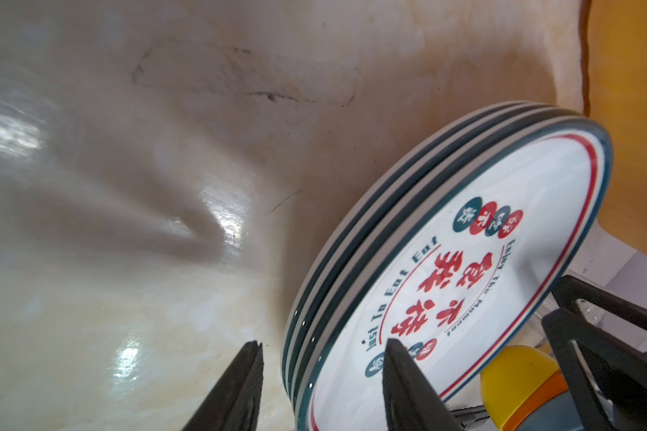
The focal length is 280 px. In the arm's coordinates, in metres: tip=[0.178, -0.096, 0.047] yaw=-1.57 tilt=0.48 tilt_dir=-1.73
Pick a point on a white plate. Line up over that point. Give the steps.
White plate: at (542, 173)
Going straight down, the gripper lands at: (314, 357)
Gap right in the picture ≈ 0.118 m
Gap up in the picture ≈ 0.038 m
Picture right, in the arm's axes = (cos(yaw), sin(yaw)) = (cos(-1.57), sin(-1.57)) = (0.001, -1.000)
Picture up, in the arm's axes = (-sin(yaw), cos(yaw)) = (1.000, 0.001)
Move = gap right * picture right + gap up * picture up = 0.118 * (0.001, -1.000) + 0.038 * (1.000, 0.001) = (0.038, -0.118) m
New position = tip + move = (0.178, -0.096) + (0.038, -0.118) = (0.216, -0.214) m
Length of the move = sqrt(0.038^2 + (-0.118)^2) = 0.124 m
Lined up before the move (within 0.02 m)? 0.124 >= 0.02, so no
